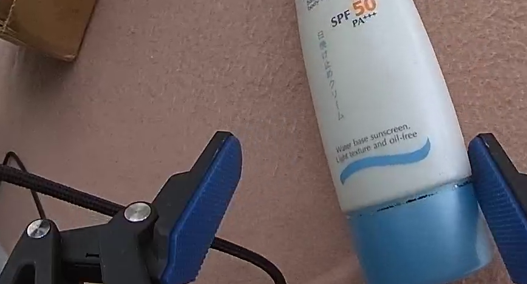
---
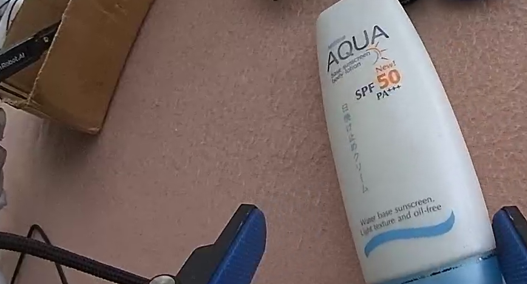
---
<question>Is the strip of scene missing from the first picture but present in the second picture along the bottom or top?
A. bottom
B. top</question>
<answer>B</answer>
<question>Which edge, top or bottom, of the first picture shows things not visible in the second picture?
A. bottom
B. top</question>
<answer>A</answer>
